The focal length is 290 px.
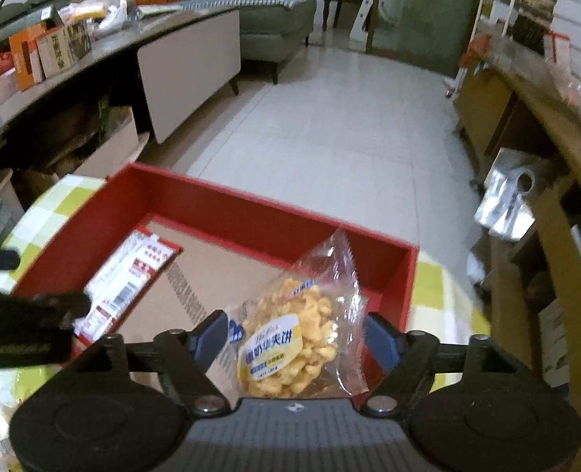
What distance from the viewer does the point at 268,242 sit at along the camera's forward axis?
0.862ft

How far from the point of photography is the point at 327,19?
2.43 metres

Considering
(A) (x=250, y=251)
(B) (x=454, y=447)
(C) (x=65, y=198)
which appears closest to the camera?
(B) (x=454, y=447)

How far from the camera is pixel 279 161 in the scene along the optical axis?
838 millimetres

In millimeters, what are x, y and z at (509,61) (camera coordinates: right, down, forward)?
(676, -557, 598)

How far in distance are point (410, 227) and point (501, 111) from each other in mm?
452

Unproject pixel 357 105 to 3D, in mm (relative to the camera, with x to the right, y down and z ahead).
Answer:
(278, -551, 1129)

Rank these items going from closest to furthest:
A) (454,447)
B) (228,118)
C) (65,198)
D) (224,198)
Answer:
(454,447)
(224,198)
(65,198)
(228,118)

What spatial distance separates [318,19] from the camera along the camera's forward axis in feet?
7.86

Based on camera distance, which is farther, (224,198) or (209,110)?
(209,110)

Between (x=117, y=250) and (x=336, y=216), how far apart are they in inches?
20.96

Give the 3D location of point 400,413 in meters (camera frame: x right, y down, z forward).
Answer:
(0.024, 0.038, 0.051)

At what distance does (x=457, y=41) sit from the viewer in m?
1.51

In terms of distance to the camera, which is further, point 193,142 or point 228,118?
point 228,118

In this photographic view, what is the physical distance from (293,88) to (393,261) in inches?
47.36

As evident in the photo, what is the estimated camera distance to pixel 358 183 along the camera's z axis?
0.79 meters

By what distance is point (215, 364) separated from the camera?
207 millimetres

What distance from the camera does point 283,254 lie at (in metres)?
0.27

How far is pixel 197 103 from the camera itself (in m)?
0.83

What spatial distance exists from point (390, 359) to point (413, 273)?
0.11 m

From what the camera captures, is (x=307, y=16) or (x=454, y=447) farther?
(x=307, y=16)

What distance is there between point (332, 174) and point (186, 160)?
431 millimetres

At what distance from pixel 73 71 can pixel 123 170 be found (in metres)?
0.34
